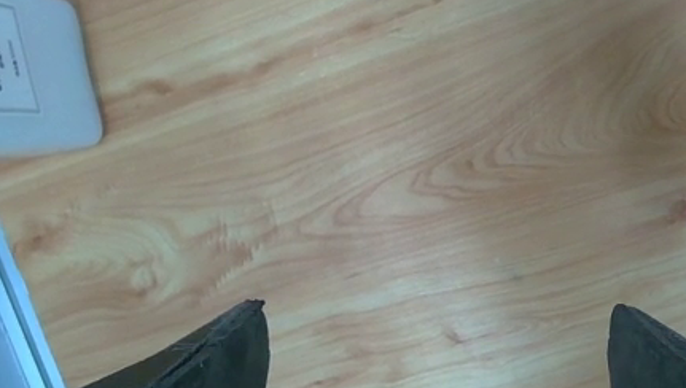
Query: Find the distance between point 457,18 and the camera. Use millimetres. Roughly is fine.
Result: Around 334 millimetres.
Query: Between point 457,18 and point 8,183, what's the distance, in millimetres? Roughly is fine.
Result: Around 255 millimetres.
Query: Is point 175,350 in front of point 144,174, as seen from the camera?
Result: Yep.
Query: Please determine how far apart point 144,174 and point 253,363 are. Use millimetres. Roughly is fine.
Result: Around 258 millimetres.
